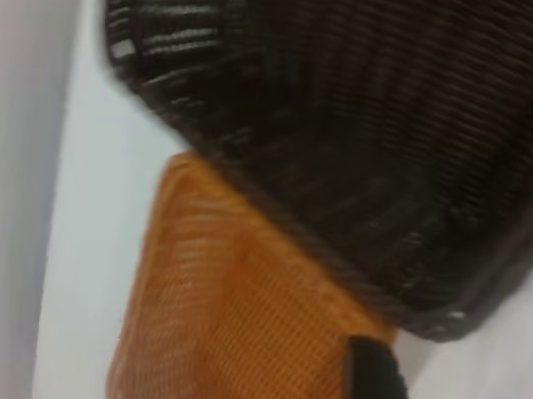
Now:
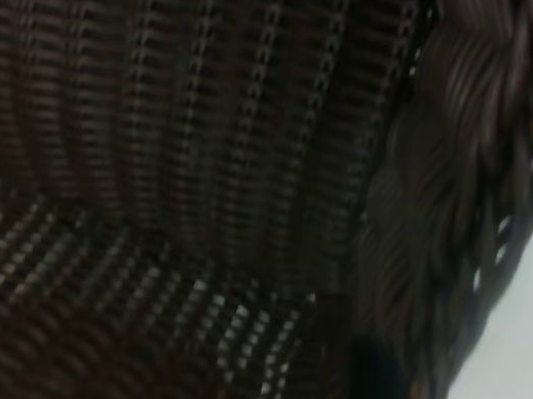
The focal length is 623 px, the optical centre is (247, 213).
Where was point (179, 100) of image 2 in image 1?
[429, 71]
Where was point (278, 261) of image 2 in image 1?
[465, 193]
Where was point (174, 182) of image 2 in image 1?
[407, 125]
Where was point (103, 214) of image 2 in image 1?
[349, 138]
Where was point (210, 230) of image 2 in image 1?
[422, 163]
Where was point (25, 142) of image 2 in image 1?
[312, 80]
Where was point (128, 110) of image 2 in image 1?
[391, 71]
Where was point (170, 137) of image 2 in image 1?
[415, 95]
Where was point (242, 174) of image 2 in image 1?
[458, 129]
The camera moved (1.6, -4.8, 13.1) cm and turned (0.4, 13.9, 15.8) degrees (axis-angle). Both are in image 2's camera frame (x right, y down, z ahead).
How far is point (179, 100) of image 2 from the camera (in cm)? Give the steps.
Match in image 1: (429, 71)
Lens distortion: small
Without the rotation = (429, 71) rotated by (-0.4, -13.9, -15.8) degrees = (232, 58)
Shift in x = 232 - 179 = 53 px
Pixels from centre = 232 - 247 = -15 px
Depth = (focal length · move right - pixels from centre · move ahead) / shift = (623 · 1.6 - (-15) · 13.1) / 53 = (996.8 - (-196.5)) / 53 = 1193.3 / 53 = 22.5 cm
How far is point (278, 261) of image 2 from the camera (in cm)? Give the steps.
Match in image 1: (465, 193)
Lens distortion: small
Without the rotation = (465, 193) rotated by (-0.4, -13.9, -15.8) degrees = (295, 163)
Shift in y = 163 - 261 = -98 px
Pixels from centre = 163 - 213 = -50 px
Depth = (focal length · move down - pixels from centre · move ahead) / shift = (623 · (-4.8) - (-50) · 13.1) / (-98) = (-2990.4 - (-655)) / (-98) = -2335.4 / (-98) = 23.8 cm
